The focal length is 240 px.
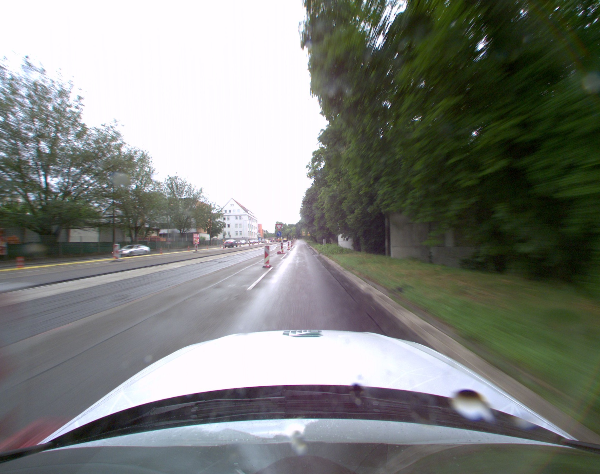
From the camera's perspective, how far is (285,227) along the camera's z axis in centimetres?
2685

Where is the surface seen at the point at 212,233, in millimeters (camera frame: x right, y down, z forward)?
(-26947, -1021, 73444)

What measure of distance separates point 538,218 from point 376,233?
13923mm

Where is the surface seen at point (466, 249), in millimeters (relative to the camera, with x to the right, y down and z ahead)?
(9092, 658, 13155)

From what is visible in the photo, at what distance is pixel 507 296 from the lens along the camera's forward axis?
17.3ft

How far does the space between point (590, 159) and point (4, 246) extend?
35627mm

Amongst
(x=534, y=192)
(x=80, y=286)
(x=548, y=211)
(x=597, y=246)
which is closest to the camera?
(x=597, y=246)

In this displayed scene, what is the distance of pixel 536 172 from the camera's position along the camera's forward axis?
5.05 m

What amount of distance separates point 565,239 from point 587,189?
105 inches

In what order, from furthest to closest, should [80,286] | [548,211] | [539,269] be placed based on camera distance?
[80,286], [539,269], [548,211]

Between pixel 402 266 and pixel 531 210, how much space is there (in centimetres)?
433

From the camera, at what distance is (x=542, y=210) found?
23.8 feet

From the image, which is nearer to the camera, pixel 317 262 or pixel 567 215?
pixel 567 215

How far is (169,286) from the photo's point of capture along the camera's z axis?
795cm

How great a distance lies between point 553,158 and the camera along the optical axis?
4.80 m

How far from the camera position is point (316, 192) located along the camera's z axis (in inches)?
1831

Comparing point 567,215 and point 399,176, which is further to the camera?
point 399,176

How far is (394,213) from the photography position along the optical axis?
16.4 meters

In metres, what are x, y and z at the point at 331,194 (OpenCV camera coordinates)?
(3.11, -4.19, 23.86)

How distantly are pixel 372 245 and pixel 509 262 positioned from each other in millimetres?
12262

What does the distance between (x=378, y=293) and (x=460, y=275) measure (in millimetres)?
3396

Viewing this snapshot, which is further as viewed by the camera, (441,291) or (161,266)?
(161,266)

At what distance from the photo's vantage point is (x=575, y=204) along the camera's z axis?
471cm
